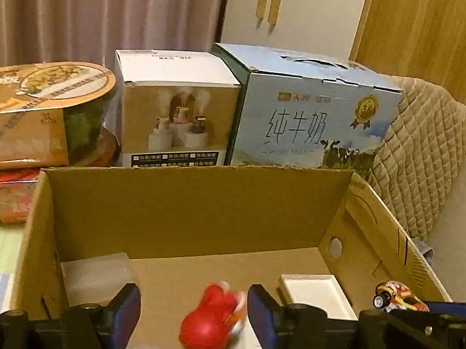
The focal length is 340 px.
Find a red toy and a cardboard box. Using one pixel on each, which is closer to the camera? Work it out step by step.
Red toy: at (207, 328), depth ≈ 27.5 cm
Cardboard box: at (176, 100), depth ≈ 35.5 cm
Depths: 27.5 < 35.5
Closer to the camera: red toy
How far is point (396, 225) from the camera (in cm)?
29.1
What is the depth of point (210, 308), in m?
0.291
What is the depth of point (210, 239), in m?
0.379
